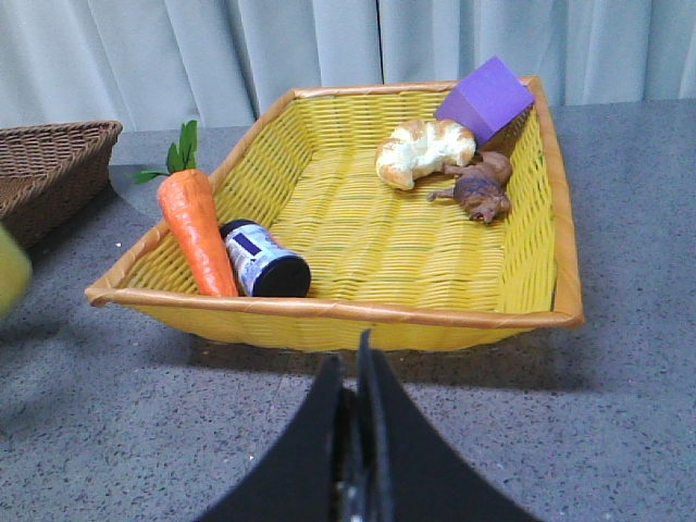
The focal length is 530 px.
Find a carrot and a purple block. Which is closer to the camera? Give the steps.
Carrot: pixel (185, 195), depth ~ 39.2 cm
Purple block: pixel (492, 97), depth ~ 50.9 cm
Comparison: 39.2 < 50.9
Closer: carrot
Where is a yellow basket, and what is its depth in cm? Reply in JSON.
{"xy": [419, 274], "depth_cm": 41.3}
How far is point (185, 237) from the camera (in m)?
0.380
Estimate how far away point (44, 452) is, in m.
0.316
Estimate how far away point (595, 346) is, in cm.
33.7
